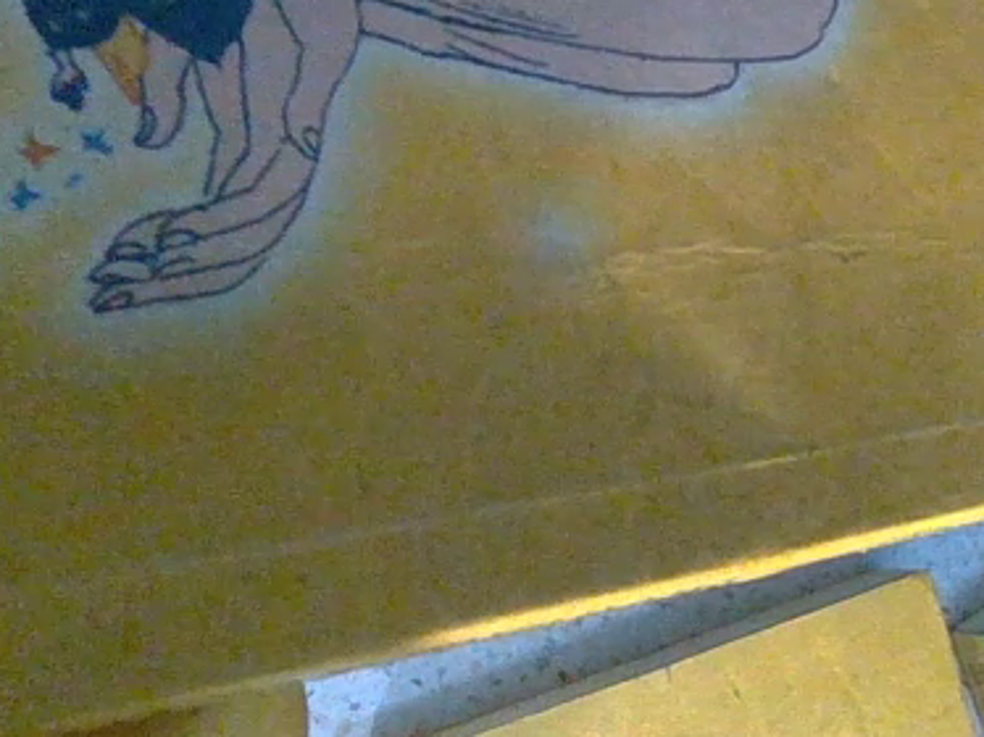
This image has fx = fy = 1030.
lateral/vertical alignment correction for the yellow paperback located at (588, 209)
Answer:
left: 0.005m, up: 0.044m
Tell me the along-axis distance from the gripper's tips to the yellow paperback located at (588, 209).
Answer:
about 0.007m
